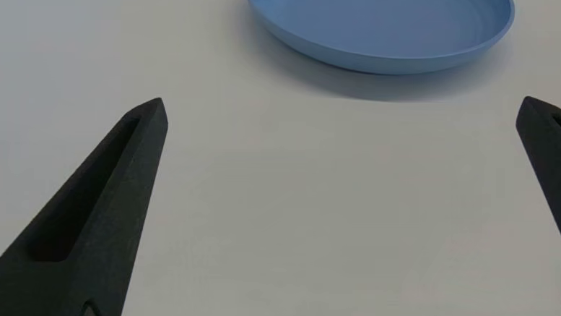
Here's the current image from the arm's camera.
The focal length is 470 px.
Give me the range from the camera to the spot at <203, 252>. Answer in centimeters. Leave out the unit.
21.1
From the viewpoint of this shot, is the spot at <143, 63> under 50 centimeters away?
Yes
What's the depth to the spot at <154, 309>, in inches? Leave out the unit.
7.6
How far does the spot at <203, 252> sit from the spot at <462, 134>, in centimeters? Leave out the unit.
16.1
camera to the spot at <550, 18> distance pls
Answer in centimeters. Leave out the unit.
36.6
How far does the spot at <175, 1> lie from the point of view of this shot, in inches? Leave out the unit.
14.8
